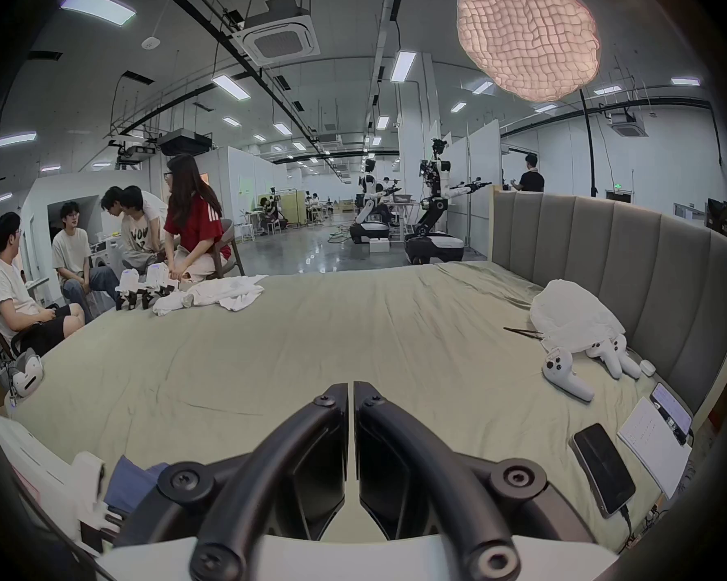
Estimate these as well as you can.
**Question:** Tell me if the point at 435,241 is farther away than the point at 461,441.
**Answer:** Yes.

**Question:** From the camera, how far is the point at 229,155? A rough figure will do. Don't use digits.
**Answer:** Five hundred twenty-nine centimetres.

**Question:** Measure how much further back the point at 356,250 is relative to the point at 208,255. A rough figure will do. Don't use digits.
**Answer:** Two hundred fifty-four centimetres.

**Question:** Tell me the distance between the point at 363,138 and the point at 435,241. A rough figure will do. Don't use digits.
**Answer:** Six hundred three centimetres.

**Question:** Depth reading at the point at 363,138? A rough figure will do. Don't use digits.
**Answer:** Six hundred fifty-four centimetres.

